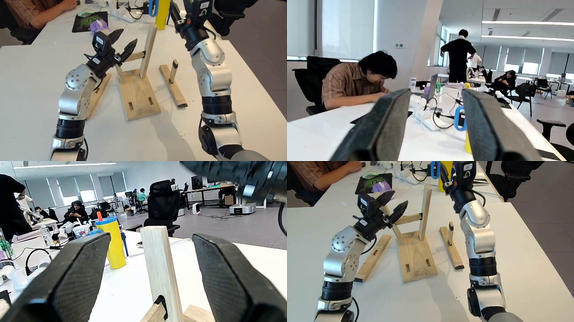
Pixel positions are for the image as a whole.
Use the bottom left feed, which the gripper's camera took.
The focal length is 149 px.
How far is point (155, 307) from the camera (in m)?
0.19
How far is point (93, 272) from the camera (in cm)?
7.7
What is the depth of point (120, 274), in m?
0.56
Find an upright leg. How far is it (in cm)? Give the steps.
Location: (162, 285)
Endpoints: (150, 283), (176, 278)
Apparent size = sqrt((176 - 150)^2 + (283 - 278)^2) = 26 px
True size ≈ 3.7 cm
Distance = focal length * true size / apparent size = 149 * 3.7 / 26 = 21.2 cm
